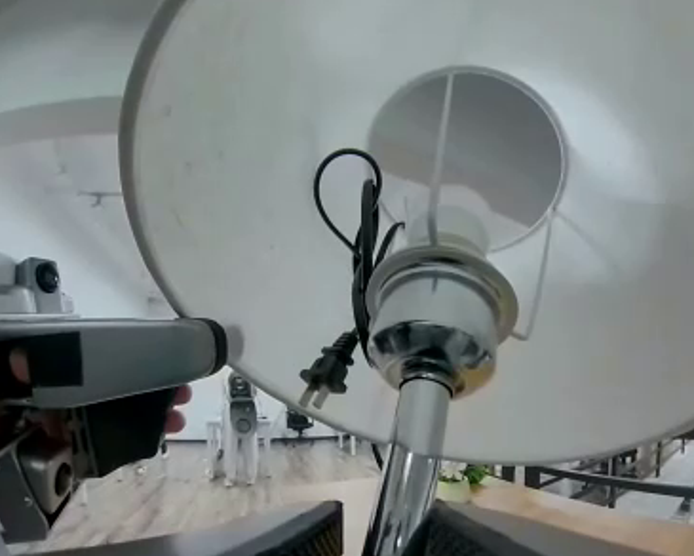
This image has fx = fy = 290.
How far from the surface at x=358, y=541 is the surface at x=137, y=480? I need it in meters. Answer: Roughly 3.98 metres.
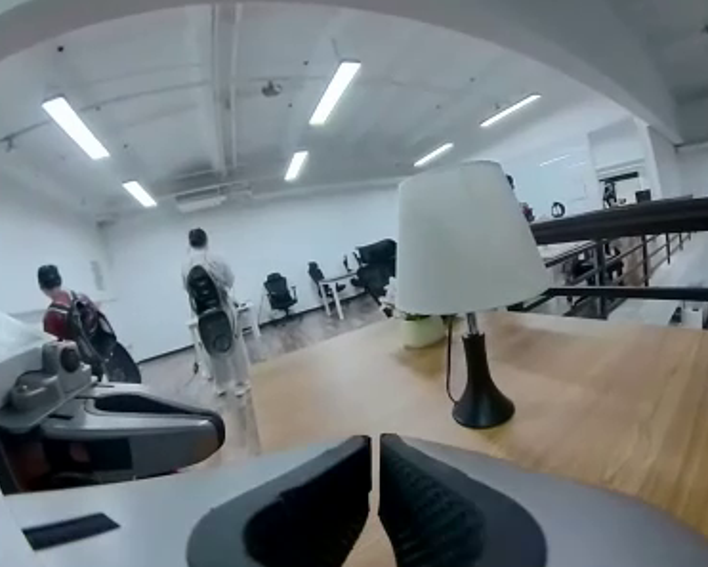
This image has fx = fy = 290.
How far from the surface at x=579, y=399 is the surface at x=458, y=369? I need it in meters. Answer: Roughly 0.27 metres.
